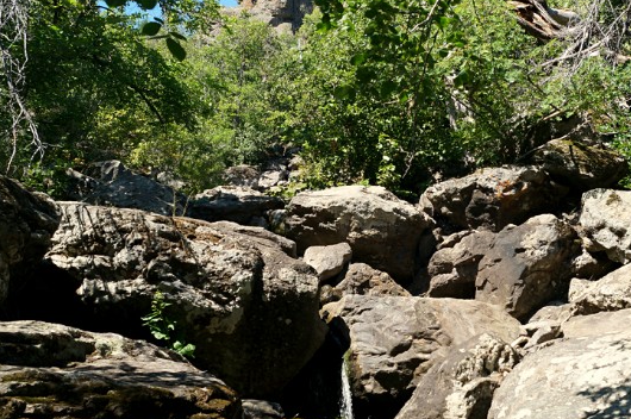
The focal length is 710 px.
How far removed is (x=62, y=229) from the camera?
8290mm

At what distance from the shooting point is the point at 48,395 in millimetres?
5041

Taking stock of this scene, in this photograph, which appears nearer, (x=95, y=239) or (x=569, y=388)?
(x=569, y=388)

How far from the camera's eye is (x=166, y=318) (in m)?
8.29

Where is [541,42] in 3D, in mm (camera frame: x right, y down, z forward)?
(5640, -4165, 17841)

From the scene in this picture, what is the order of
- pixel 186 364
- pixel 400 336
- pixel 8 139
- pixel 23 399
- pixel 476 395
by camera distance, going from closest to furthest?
1. pixel 23 399
2. pixel 186 364
3. pixel 476 395
4. pixel 400 336
5. pixel 8 139

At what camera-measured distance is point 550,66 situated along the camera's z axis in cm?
1396

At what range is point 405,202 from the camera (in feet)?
45.8

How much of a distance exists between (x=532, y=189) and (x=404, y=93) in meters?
8.01

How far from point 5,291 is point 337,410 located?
5.03m

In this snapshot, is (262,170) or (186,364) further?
(262,170)

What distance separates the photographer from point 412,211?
44.9ft

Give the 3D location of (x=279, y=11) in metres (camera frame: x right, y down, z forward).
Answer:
(-3.11, -17.23, 63.41)

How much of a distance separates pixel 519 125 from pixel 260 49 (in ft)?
70.2

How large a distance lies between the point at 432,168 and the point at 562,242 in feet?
16.4

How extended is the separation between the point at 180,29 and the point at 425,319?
1428 centimetres

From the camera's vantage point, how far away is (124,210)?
8.96 meters

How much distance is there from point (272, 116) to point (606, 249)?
10126 millimetres

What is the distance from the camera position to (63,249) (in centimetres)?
819

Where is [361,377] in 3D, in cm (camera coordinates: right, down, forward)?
(65, 238, 993)

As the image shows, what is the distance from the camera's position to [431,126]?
15759mm

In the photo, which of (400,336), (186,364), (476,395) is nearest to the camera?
(186,364)

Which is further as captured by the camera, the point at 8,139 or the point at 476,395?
the point at 8,139
